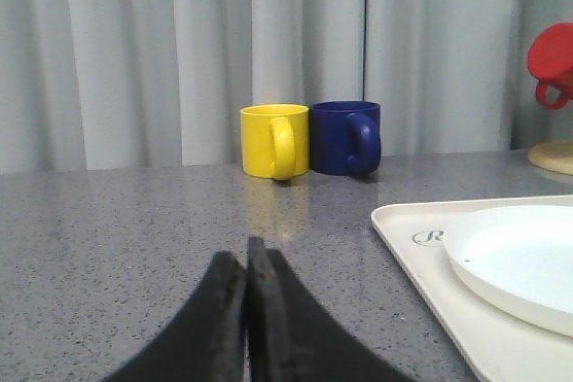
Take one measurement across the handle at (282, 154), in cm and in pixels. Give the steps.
Physical span ≈ 7.4 cm
Edges: (282, 117), (283, 179)
Span in pixels = √((283 - 282)² + (179 - 117)²) = 62 px
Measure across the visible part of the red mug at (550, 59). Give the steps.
Physical span ≈ 9.3 cm
Edges: (550, 27), (550, 107)
Span in pixels = 107 - 27 = 80 px
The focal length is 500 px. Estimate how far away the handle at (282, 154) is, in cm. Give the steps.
Distance from the camera = focal length × physical span / span in pixels = 500 × 7.4 / 62 = 59.7 cm
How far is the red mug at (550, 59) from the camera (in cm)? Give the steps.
Distance from the camera = focal length × physical span / span in pixels = 500 × 9.3 / 80 = 58.1 cm
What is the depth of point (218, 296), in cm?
9.5
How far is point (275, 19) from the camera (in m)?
0.665
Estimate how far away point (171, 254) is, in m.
0.423
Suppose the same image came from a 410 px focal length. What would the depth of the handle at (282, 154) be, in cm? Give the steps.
Distance from the camera = focal length × physical span / span in pixels = 410 × 7.4 / 62 = 48.9 cm
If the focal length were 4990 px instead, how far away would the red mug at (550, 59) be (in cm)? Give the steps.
Distance from the camera = focal length × physical span / span in pixels = 4990 × 9.3 / 80 = 580.1 cm
